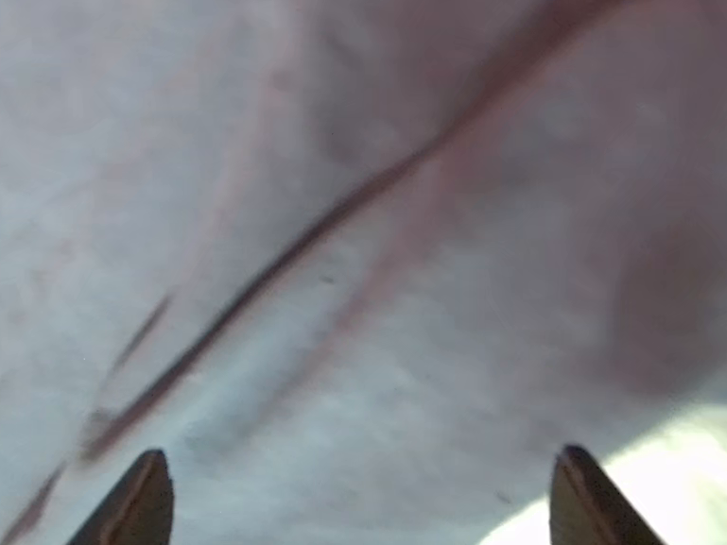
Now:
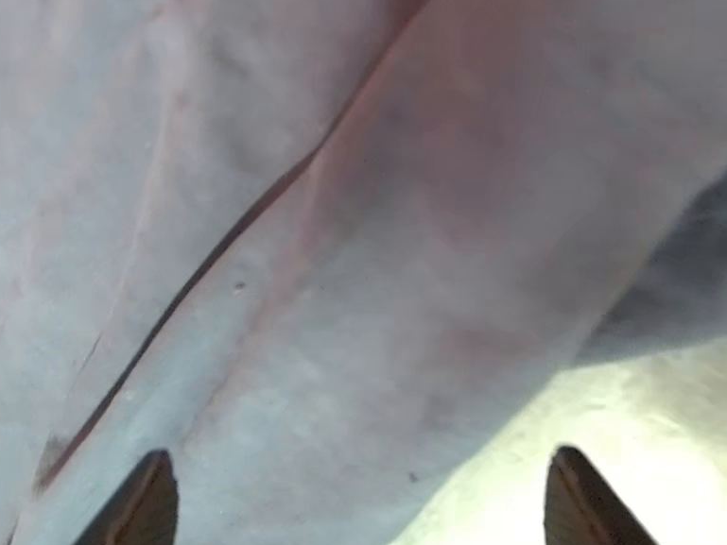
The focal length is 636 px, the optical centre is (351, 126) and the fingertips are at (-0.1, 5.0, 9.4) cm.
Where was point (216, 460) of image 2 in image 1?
[281, 454]
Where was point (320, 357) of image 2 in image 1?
[414, 365]
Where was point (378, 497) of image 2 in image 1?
[459, 512]
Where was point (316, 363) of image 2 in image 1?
[408, 370]
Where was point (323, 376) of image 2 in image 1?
[415, 385]
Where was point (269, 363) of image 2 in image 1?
[359, 364]
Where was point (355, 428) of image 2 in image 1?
[443, 441]
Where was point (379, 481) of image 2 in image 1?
[462, 497]
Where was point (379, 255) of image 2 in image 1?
[499, 269]
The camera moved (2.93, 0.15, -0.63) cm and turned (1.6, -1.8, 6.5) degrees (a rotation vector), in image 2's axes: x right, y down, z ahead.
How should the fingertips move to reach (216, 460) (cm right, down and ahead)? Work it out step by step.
Same point in image 1: (281, 454)
Lens distortion: small
Corrected for the turn = (281, 454) rotated by (-1.6, 1.8, -6.5) degrees = (339, 481)
Shift in x = 339 − 216 = 123 px
Pixels from centre = 339 − 351 = -12 px
Depth = (focal length × move right − pixels from centre × move ahead) ÷ shift = (636 × 2.93 − (-12) × (-0.63)) ÷ 123 = (1863.48 − 7.56) ÷ 123 = 1855.92 ÷ 123 = 15.1 cm
Right of the camera ≈ -3.2 cm
Down from the camera ≈ 7.4 cm
From the fingertips = (right, down, depth) − fingertips = (-3.2, 7.4, 15.1) − (-0.1, 5.0, 9.4) = (-3.1, 2.4, 5.7) cm
Between the fingers? no
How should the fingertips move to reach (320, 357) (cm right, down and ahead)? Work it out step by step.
Same point in image 1: (414, 365)
Lens distortion: small
Corrected for the turn = (414, 365) rotated by (-1.6, 1.8, -6.5) degrees = (463, 377)
Shift in x = 463 − 320 = 143 px
Pixels from centre = 463 − 351 = 112 px
Depth = (focal length × move right − pixels from centre × move ahead) ÷ shift = (636 × 2.93 − 112 × (-0.63)) ÷ 143 = (1863.48 − (-70.56)) ÷ 143 = 1934.04 ÷ 143 = 13.5 cm
Right of the camera ≈ -0.7 cm
Down from the camera ≈ 4.6 cm
From the fingertips = (right, down, depth) − fingertips = (-0.7, 4.6, 13.5) − (-0.1, 5.0, 9.4) = (-0.6, -0.4, 4.1) cm
Between the fingers? no
